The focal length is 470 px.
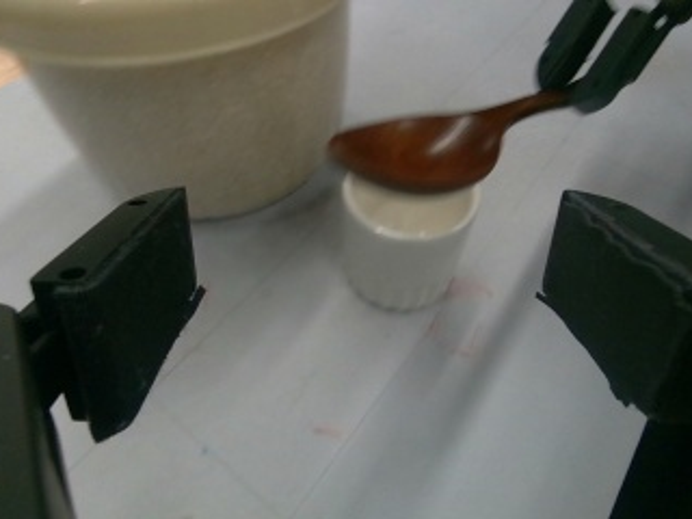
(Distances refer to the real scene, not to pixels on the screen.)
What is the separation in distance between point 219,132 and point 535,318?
0.628ft

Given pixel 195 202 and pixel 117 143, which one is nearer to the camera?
pixel 117 143

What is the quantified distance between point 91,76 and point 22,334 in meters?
0.163

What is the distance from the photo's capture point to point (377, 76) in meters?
0.381

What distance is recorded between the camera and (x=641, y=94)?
1.225 ft

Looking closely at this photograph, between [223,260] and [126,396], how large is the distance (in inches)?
8.16

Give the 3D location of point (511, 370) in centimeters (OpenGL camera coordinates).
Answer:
(8.5, -5.7, -24.1)

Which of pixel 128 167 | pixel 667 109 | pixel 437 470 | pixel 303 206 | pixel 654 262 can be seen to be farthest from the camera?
pixel 667 109

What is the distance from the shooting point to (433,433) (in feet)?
0.731

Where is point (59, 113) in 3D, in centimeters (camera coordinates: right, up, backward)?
(-14.0, 7.1, -22.6)

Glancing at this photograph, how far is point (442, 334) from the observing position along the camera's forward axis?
0.827ft

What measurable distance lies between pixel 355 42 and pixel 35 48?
0.941 feet

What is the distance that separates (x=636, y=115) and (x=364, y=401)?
305 millimetres

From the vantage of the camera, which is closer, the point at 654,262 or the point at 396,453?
the point at 654,262

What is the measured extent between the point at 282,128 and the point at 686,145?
295mm

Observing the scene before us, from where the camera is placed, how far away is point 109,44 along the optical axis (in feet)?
0.557

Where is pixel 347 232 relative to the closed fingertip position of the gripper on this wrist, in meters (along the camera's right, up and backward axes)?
(-0.003, 0.009, -0.122)

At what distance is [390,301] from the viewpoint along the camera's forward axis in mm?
250

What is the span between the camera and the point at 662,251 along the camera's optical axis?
76 millimetres

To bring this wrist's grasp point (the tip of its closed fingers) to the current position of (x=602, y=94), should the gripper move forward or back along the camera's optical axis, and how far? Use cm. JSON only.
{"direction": "forward", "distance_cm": 8.0}

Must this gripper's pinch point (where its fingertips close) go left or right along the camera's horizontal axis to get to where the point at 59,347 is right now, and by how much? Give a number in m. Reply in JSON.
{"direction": "left", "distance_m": 0.048}

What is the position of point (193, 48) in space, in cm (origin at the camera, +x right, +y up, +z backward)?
(-5.7, 7.9, -17.3)

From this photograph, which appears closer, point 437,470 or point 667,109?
point 437,470

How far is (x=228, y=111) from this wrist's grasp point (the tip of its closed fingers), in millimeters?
137

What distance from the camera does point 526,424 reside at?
0.225 meters

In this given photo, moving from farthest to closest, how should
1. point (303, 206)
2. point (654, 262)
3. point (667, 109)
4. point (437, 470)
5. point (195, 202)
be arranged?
1. point (667, 109)
2. point (303, 206)
3. point (195, 202)
4. point (437, 470)
5. point (654, 262)

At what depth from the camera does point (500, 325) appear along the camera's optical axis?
0.255 m
